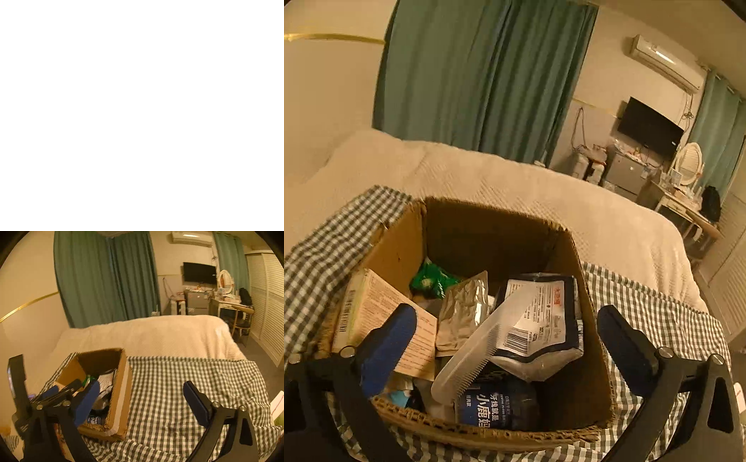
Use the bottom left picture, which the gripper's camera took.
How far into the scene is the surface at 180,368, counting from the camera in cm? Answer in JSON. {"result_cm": 40.5}
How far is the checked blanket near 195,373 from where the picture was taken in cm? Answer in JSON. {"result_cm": 37.4}
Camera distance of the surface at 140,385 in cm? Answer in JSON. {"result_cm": 37.9}
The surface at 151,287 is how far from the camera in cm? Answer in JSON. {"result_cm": 189.2}
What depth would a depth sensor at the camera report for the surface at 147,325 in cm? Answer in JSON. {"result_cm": 62.7}
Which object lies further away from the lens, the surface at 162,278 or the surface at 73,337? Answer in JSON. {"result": "surface at 162,278"}
